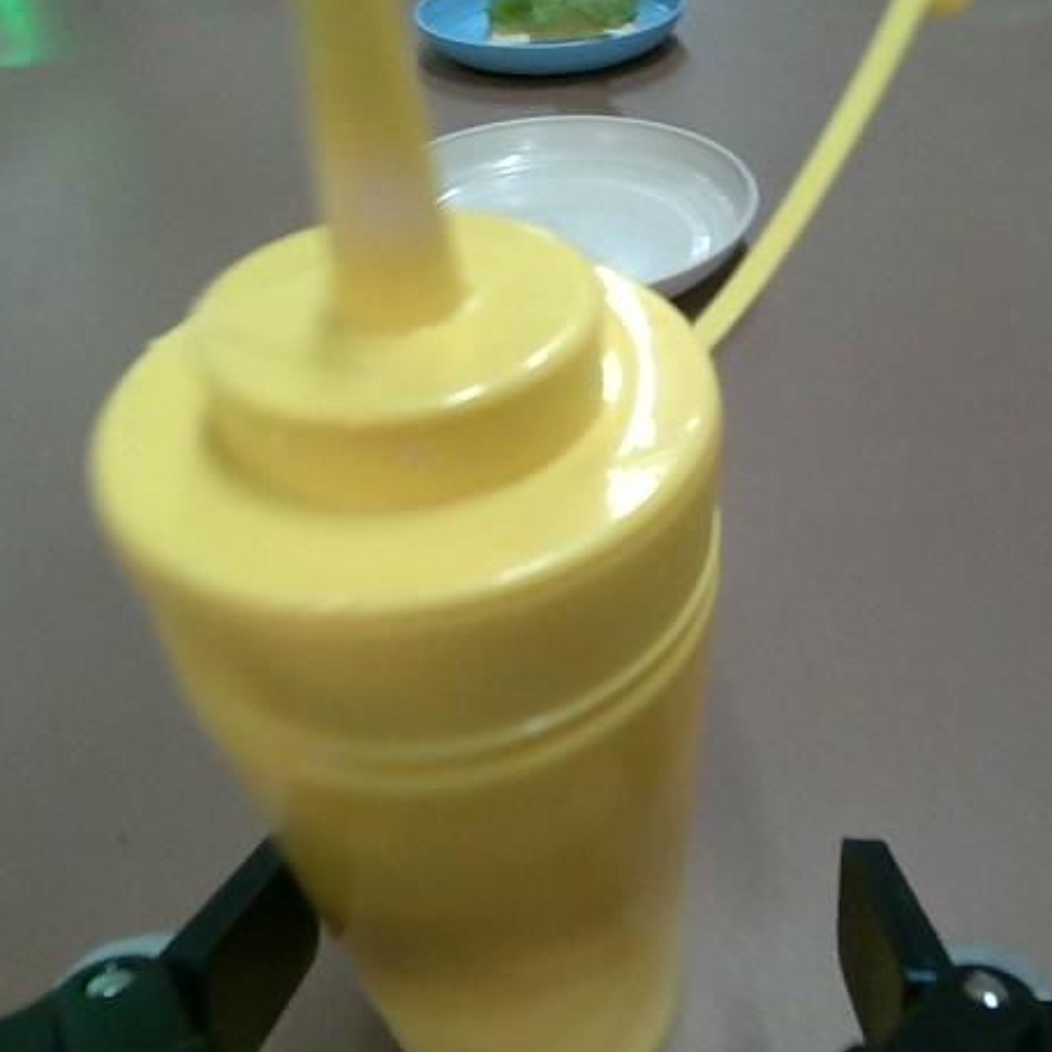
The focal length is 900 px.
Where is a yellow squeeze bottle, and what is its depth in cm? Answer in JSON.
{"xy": [405, 482], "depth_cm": 8.3}
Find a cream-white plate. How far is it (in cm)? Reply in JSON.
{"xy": [653, 199], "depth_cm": 46.6}
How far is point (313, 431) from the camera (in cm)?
8.1
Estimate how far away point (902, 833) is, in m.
0.223
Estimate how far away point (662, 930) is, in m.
0.161
